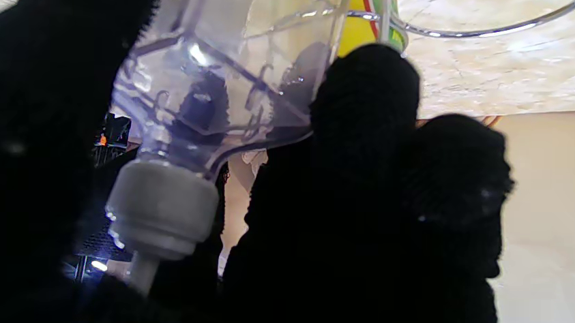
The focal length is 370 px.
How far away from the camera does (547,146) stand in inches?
17.83

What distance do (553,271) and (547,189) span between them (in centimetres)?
8.6

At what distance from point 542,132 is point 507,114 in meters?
0.043

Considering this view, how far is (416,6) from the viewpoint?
25.6 cm

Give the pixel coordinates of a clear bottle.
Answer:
[247, 22]

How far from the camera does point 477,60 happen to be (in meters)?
0.328

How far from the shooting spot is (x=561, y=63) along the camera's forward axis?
0.318 m

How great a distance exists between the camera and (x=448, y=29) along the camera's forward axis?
28.3 centimetres

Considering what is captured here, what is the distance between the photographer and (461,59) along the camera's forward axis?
331 millimetres

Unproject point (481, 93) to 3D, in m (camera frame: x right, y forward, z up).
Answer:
(0.196, 0.403, 0.071)

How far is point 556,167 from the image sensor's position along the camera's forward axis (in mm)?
444

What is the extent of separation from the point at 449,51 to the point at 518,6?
0.074m

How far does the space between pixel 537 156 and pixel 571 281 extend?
5.21 inches

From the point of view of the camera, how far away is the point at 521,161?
0.465 meters

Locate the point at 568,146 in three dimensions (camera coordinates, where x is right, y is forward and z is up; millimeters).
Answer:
(302, 441, 17)
